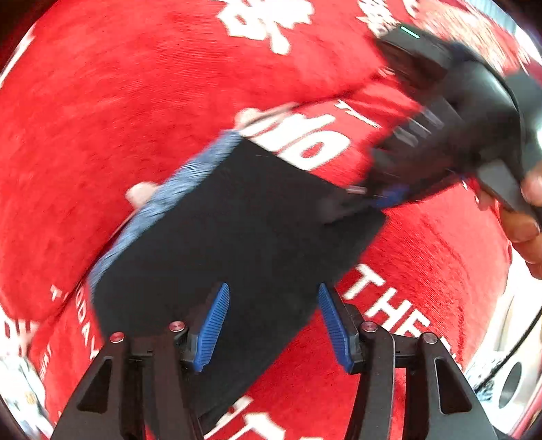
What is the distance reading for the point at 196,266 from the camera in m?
0.140

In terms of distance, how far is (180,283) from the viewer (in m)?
0.133

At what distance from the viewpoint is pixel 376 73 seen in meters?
0.380

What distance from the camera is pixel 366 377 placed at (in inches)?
1.81

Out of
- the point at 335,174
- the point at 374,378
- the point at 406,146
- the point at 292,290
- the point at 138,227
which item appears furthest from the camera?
the point at 335,174

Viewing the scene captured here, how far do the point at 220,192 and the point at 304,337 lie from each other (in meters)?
0.151

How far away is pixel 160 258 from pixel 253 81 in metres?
0.262

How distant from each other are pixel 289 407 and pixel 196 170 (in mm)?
251

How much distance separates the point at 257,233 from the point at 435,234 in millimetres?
214

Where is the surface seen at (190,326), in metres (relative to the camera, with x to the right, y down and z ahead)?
(-0.030, 0.040, 0.069)

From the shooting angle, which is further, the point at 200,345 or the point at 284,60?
the point at 284,60

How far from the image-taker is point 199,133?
26.7cm

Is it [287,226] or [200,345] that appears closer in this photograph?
[200,345]

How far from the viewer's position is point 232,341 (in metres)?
0.116

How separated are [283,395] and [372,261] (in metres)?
0.162

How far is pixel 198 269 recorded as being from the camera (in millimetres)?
138

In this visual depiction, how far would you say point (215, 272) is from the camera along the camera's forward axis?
13.6 cm

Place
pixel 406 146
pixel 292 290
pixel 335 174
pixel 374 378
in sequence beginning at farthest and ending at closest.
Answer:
pixel 335 174, pixel 292 290, pixel 406 146, pixel 374 378

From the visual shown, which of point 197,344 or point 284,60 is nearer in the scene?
point 197,344

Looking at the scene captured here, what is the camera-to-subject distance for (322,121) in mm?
327

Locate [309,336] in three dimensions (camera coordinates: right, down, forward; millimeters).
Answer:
(36, 108, 175)

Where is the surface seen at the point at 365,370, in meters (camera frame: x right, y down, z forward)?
(0.031, 0.048, 0.051)
